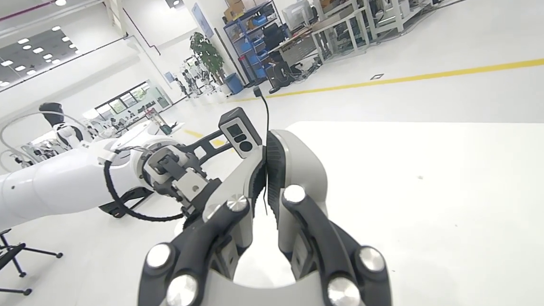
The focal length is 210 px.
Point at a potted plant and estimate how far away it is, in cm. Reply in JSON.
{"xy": [203, 49], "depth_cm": 515.5}
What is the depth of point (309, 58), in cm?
434.3
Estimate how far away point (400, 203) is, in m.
0.366
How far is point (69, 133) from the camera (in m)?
2.340
